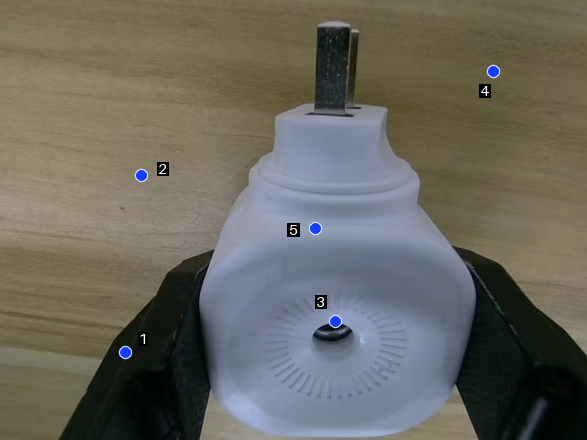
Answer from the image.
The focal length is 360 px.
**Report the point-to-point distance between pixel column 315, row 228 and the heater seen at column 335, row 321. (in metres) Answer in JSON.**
{"estimate_m": 0.021}

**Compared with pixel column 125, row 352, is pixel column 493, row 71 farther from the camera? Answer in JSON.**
{"estimate": true}

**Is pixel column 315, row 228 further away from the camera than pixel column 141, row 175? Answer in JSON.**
{"estimate": false}

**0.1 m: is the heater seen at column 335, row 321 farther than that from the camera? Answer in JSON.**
{"estimate": false}

